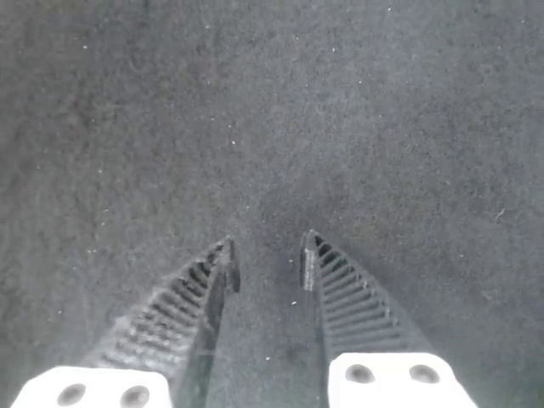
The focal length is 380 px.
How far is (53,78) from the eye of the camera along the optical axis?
14.5cm

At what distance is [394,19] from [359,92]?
0.095ft

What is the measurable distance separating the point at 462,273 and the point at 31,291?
15.8 centimetres

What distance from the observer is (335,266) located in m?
0.111

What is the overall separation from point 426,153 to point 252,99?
0.066 metres

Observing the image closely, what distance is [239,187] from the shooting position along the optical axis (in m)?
0.141

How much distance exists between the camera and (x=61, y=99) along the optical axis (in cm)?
14.5

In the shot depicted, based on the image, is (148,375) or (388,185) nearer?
(148,375)

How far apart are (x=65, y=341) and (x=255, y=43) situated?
0.131m

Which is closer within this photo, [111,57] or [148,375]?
[148,375]

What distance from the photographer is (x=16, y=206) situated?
5.73 inches

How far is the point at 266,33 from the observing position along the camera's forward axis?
141mm

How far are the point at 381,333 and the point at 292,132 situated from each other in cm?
7.8

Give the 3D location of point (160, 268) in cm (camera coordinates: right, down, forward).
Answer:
(-3.9, 2.6, 14.3)

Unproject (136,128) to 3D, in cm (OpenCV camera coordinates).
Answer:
(-4.8, -2.6, 14.3)

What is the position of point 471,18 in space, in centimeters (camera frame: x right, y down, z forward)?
(7.3, -6.4, 13.8)

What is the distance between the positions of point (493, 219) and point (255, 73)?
100mm

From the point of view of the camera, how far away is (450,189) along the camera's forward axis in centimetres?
13.8

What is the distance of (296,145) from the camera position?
141mm

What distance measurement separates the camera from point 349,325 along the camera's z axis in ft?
0.298

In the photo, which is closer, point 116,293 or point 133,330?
point 133,330
